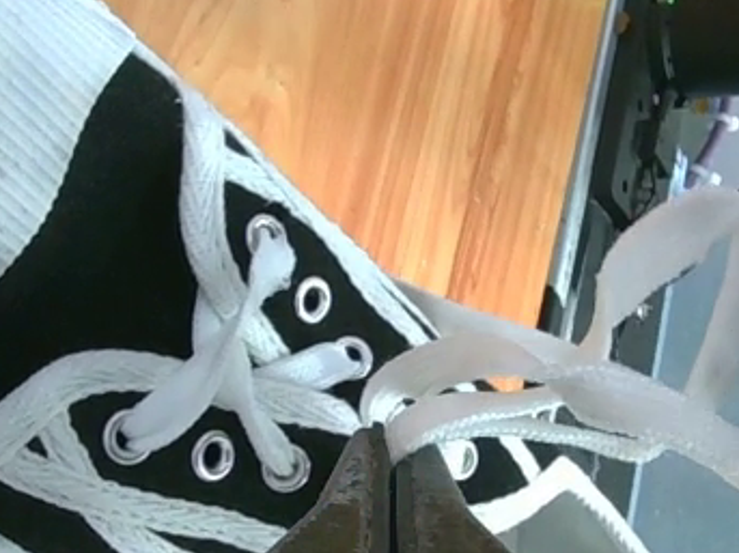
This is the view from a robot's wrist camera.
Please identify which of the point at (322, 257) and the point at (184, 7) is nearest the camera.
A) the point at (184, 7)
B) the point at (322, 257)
B)
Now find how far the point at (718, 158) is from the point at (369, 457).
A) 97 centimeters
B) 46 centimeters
B)
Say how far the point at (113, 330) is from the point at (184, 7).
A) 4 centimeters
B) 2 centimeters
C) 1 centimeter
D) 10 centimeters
D)
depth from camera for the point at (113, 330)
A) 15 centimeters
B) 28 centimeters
A)
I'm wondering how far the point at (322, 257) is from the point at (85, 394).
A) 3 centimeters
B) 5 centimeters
B)
